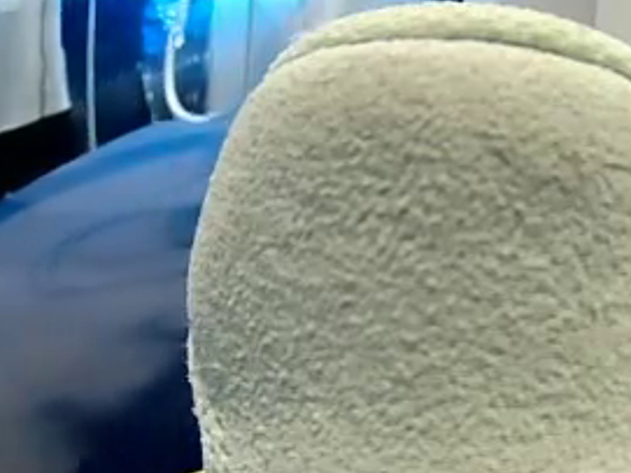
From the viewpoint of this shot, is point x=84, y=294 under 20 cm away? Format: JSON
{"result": false}
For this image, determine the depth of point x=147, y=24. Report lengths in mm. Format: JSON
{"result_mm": 1964}
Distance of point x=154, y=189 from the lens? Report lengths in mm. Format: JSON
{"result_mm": 463}
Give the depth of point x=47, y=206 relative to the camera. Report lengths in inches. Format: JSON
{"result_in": 17.2}
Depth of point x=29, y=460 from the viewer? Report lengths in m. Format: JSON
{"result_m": 0.144}
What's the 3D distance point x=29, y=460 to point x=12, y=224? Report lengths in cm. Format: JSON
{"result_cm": 31.2}
